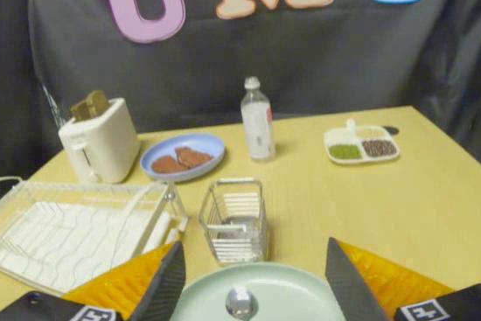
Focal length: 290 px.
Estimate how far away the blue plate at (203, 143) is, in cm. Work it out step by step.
Actual size ≈ 20.3 cm
Opposite edges: (141, 168), (224, 147)
Size in the image = √((224 − 141)² + (168 − 147)²) = 86 px
Depth = focal length × actual size / size in the image = 290 × 20.3 / 86 = 68.5 cm
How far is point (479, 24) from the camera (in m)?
0.67
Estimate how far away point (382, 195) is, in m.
0.45
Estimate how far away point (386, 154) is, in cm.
54.4
